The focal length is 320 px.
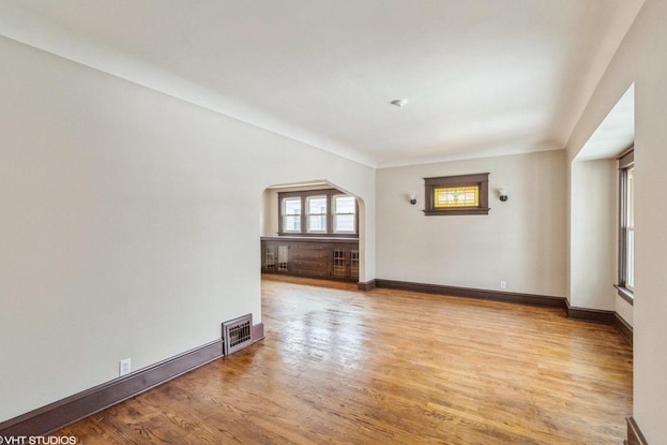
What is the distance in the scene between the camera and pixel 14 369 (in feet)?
6.23

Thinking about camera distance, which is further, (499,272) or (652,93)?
(499,272)

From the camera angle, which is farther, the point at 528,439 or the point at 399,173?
the point at 399,173

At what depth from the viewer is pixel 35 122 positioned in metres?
1.99

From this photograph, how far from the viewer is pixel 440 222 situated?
5873mm

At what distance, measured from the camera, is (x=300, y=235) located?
842 centimetres

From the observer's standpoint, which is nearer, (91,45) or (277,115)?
(91,45)

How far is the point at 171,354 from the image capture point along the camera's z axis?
2.76 meters

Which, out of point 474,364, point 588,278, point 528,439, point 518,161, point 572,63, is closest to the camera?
point 528,439

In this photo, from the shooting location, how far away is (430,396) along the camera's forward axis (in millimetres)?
2464

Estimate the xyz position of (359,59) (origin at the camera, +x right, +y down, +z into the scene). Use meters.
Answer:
(0.19, -1.22, 2.38)

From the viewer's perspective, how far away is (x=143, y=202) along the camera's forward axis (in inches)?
101

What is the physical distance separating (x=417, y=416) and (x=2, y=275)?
9.07 feet

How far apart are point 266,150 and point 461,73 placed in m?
2.20

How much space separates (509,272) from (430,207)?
1.69 metres

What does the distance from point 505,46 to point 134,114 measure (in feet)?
9.22

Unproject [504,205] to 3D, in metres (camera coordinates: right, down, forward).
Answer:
(2.85, -0.29, 5.33)

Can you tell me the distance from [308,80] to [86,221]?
2019 mm

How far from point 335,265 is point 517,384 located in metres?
4.96

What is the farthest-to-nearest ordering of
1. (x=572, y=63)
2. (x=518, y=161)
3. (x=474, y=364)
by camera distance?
(x=518, y=161), (x=474, y=364), (x=572, y=63)

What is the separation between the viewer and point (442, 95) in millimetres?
3069

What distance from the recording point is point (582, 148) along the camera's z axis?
11.8ft

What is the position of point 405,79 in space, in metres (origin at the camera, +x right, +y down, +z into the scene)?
(0.61, -1.22, 2.72)
